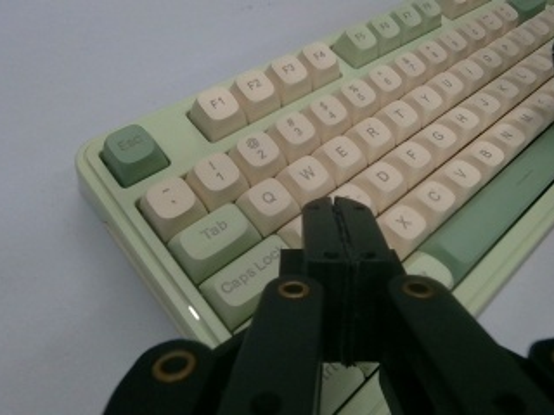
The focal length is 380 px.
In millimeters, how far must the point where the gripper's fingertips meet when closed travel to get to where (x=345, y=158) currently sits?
48

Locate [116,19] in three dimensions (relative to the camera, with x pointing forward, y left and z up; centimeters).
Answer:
(24.6, 10.3, 12.1)

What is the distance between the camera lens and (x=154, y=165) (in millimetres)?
142

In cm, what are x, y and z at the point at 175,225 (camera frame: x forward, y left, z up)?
(12.8, 3.4, -0.6)

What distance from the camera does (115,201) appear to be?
0.447 feet

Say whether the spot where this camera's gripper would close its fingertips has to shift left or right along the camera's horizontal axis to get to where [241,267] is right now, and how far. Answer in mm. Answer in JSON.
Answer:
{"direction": "left", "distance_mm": 26}

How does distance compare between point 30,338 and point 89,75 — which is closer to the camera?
point 30,338

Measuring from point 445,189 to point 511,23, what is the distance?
0.146 metres

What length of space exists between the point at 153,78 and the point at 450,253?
0.181 metres

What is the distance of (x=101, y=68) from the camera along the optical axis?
218mm

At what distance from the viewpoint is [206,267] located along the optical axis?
123 millimetres

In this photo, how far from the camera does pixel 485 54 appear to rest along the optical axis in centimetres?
19.8

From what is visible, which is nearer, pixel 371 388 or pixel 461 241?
pixel 371 388

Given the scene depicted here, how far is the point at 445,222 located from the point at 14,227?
0.575 feet

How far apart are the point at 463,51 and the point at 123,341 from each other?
0.695 ft

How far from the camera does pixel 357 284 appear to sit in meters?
0.075

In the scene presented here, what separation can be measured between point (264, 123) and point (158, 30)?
0.433ft

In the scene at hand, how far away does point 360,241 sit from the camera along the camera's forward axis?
3.19 inches

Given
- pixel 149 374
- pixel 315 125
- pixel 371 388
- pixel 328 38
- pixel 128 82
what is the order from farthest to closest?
pixel 128 82 → pixel 328 38 → pixel 315 125 → pixel 371 388 → pixel 149 374

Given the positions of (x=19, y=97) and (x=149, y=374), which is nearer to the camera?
(x=149, y=374)

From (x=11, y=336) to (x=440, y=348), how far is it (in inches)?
5.71

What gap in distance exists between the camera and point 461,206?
0.488ft

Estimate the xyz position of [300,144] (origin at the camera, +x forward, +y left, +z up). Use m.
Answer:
(0.150, -0.009, 0.025)

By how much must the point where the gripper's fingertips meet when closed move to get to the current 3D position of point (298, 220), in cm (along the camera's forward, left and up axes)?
(2.2, 0.7, 0.3)

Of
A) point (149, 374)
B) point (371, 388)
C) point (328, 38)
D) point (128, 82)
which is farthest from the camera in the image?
point (128, 82)

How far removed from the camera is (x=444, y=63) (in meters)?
0.190

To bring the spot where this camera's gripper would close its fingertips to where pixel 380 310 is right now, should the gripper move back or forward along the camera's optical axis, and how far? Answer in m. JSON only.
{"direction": "back", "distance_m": 0.039}
